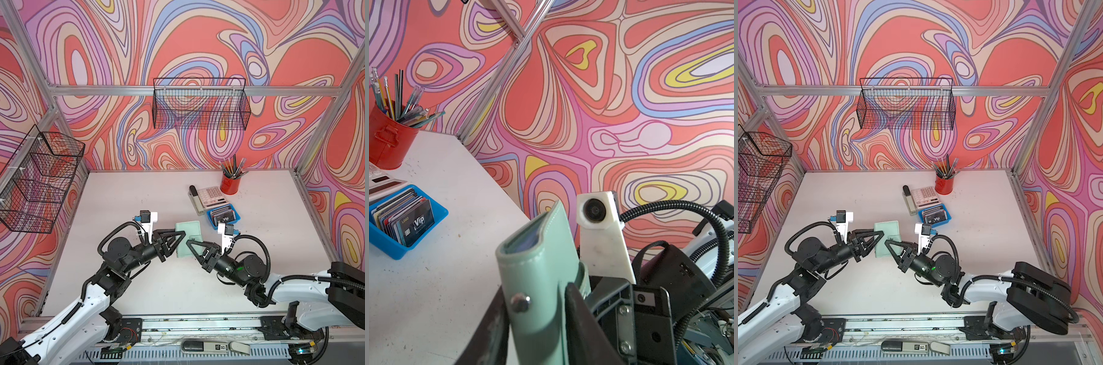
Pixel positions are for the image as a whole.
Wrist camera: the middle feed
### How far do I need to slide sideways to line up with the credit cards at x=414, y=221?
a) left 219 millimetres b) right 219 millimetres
a

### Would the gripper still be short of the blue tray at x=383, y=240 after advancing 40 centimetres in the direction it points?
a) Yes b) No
b

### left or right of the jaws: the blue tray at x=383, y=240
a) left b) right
a

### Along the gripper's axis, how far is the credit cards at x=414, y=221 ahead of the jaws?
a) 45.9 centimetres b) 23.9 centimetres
b

